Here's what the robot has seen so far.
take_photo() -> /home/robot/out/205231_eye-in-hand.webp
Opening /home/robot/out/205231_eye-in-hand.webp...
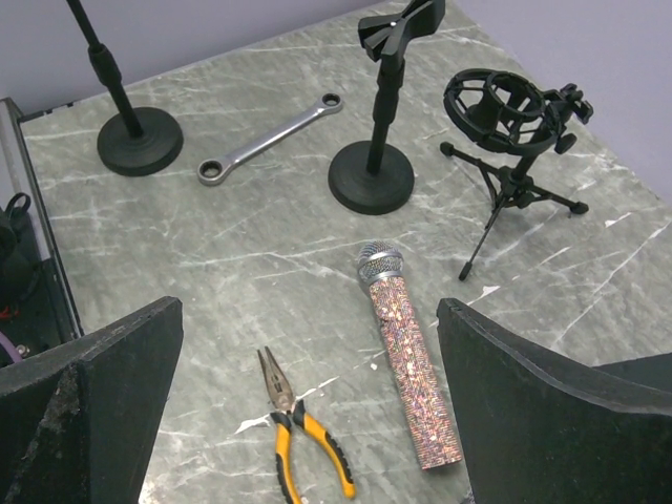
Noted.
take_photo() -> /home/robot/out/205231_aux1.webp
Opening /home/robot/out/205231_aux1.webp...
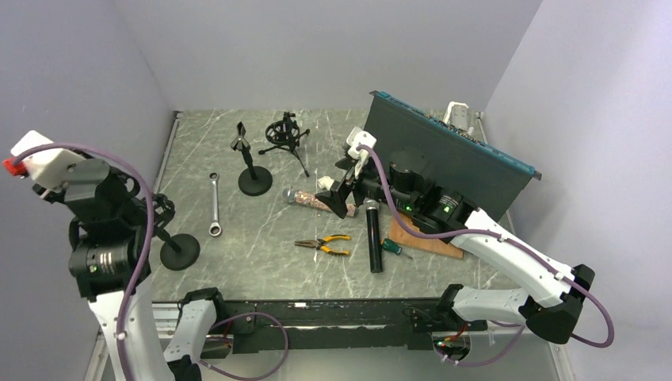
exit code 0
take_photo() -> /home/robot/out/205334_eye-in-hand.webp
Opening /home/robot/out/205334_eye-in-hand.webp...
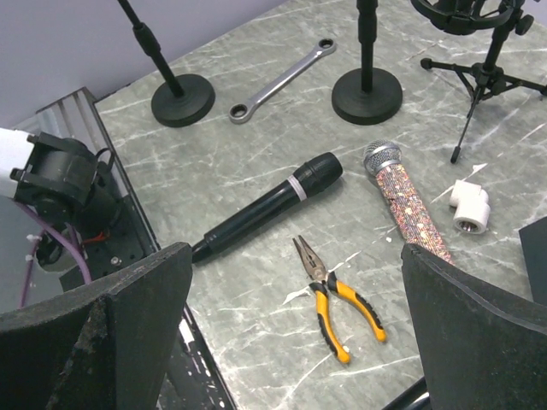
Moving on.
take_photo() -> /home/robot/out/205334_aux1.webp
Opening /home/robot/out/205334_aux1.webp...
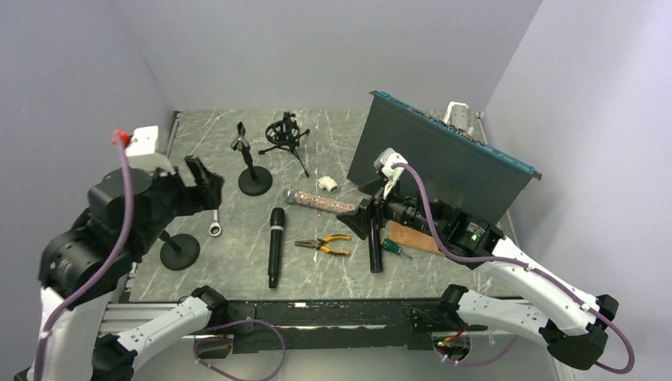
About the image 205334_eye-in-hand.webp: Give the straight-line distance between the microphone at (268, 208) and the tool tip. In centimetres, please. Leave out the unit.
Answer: 33.9
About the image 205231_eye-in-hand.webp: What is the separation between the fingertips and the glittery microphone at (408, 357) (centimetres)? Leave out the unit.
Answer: 31.6
